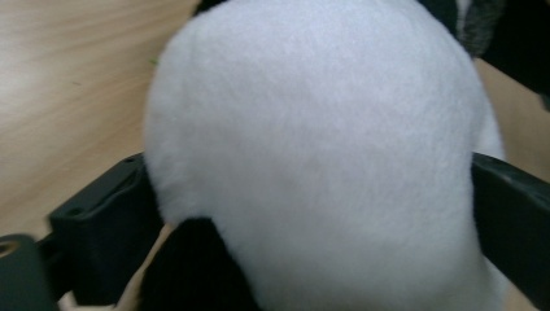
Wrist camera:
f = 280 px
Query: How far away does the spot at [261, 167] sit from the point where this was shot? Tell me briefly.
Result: The depth at the spot at [261, 167] is 0.064 m.
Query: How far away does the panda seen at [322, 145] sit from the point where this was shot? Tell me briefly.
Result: The depth at the panda seen at [322, 145] is 0.063 m.
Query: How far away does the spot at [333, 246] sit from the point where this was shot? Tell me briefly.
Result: The depth at the spot at [333, 246] is 0.061 m.
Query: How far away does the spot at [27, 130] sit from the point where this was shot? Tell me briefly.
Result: The depth at the spot at [27, 130] is 0.132 m.
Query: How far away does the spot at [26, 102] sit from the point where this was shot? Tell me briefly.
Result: The depth at the spot at [26, 102] is 0.139 m.
